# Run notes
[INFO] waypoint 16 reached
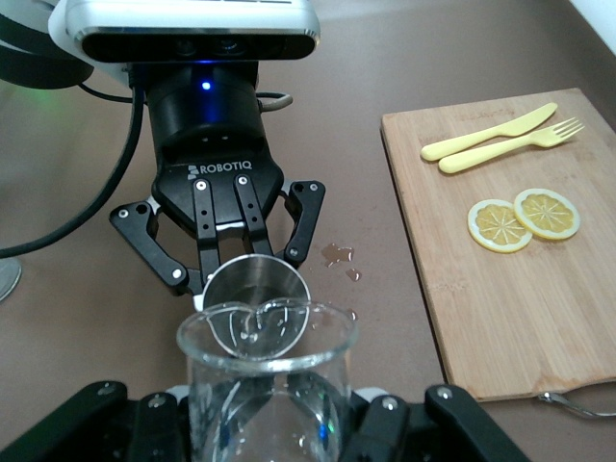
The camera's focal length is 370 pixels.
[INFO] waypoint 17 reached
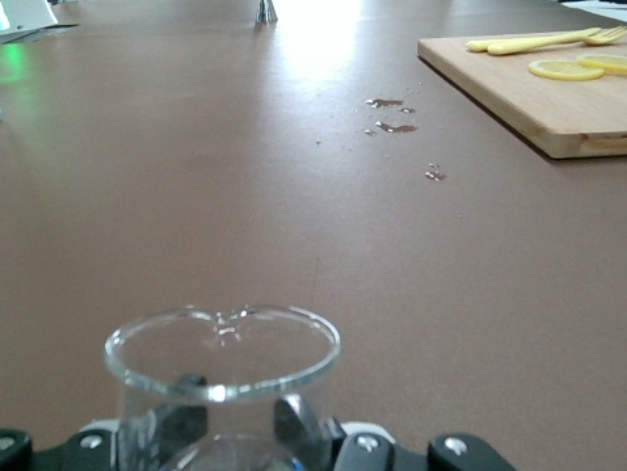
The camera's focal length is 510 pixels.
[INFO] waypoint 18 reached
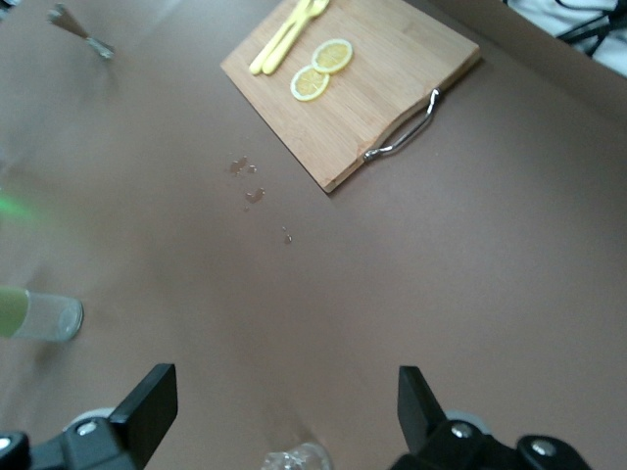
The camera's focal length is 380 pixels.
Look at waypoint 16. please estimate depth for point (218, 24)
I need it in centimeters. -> 17.2 cm
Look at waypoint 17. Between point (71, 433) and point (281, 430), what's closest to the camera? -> point (281, 430)
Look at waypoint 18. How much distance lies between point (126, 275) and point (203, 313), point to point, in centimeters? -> 18.1 cm
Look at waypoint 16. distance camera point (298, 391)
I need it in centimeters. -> 11.4 cm
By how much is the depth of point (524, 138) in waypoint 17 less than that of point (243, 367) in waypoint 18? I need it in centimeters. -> 8.9 cm
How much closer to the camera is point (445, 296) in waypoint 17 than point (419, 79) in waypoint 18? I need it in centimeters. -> 22.6 cm
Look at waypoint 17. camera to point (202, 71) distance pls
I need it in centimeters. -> 58.4 cm
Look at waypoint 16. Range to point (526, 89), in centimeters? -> 47.4 cm
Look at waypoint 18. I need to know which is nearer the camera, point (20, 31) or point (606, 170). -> point (606, 170)
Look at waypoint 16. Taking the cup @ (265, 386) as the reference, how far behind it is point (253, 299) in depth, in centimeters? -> 7.3 cm
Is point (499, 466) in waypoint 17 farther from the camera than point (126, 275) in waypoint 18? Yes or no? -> no
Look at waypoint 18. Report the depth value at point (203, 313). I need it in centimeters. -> 50.4 cm
